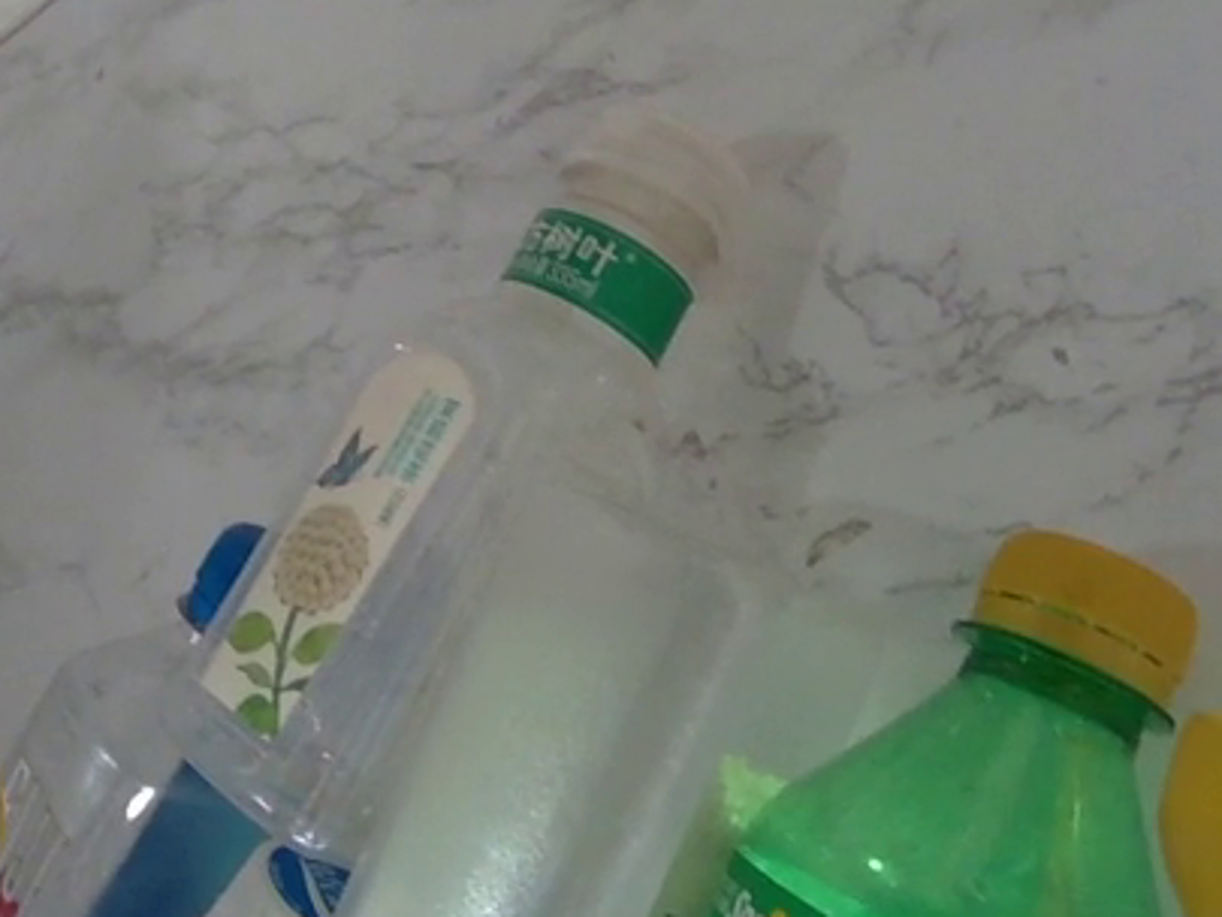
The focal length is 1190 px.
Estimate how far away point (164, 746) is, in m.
0.259
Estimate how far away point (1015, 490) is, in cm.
21.2
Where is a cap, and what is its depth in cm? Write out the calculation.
Pixel: (1066, 592)
Edge pixels: (1071, 653), (1116, 554)
Size in the image = √((1116 - 1071)² + (653 - 554)²) = 109 px
Physical size ≈ 1.6 cm
Depth = focal length × physical size / size in the image = 1190 × 1.6 / 109 = 17.5 cm
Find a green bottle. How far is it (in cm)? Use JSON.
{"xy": [951, 876], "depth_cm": 14.7}
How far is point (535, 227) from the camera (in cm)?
25.6
